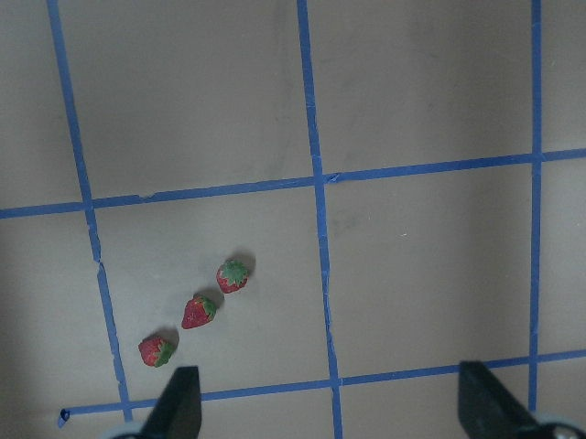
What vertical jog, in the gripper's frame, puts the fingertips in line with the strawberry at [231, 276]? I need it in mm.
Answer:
30 mm down
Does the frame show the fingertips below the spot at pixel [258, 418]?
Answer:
no
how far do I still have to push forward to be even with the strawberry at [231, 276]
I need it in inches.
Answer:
11.1 in
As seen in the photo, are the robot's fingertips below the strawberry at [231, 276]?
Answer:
yes
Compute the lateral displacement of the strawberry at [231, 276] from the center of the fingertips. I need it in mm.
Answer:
81 mm left
